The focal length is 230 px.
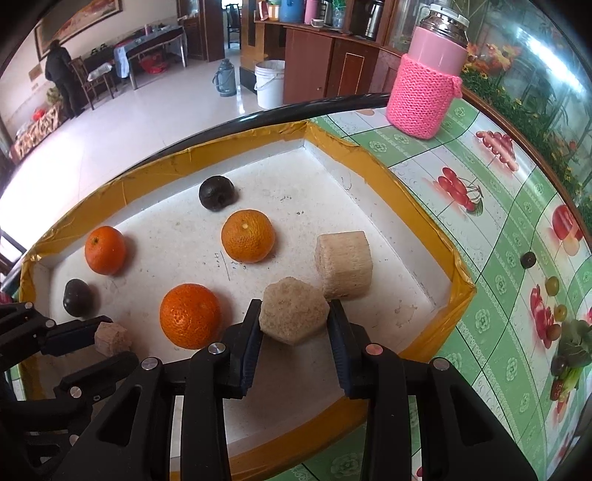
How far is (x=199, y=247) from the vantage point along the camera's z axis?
0.14 m

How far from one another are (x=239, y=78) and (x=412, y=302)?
2468mm

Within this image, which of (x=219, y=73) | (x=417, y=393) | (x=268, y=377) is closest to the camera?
(x=417, y=393)

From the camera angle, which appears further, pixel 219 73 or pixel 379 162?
pixel 219 73

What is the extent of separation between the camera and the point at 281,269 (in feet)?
0.46

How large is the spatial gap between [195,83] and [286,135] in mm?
2649

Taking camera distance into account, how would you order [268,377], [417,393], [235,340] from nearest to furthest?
1. [417,393]
2. [235,340]
3. [268,377]

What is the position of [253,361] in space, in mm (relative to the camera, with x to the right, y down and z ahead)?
(-16, 46, 82)

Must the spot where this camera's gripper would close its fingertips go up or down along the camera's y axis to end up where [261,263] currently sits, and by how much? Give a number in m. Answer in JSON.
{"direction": "up", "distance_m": 0.026}

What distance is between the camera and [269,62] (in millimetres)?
1356

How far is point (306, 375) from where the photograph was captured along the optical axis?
11.1cm

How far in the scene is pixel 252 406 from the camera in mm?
100

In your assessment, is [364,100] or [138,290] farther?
[364,100]

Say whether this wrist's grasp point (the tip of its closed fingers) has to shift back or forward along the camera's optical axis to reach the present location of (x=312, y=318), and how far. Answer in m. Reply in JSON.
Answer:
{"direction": "back", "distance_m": 0.032}

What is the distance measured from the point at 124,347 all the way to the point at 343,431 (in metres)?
0.12

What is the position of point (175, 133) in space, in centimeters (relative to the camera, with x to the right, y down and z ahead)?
(-87.8, -84.3, 136.6)

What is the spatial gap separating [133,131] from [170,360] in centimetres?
211.6

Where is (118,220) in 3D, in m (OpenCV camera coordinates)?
(-0.143, -0.022, 0.145)

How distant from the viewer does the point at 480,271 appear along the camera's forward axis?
152 mm

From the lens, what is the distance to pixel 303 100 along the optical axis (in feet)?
4.11

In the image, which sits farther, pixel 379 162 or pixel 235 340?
pixel 379 162

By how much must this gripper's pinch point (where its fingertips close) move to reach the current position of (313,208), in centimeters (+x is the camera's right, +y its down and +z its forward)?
(1.3, -6.4, 3.6)

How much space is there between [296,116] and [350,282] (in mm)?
194

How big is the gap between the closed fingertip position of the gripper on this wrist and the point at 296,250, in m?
0.04

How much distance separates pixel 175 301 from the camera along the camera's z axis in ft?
0.32

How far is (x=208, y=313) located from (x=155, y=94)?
2.84 m

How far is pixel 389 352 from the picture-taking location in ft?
0.24
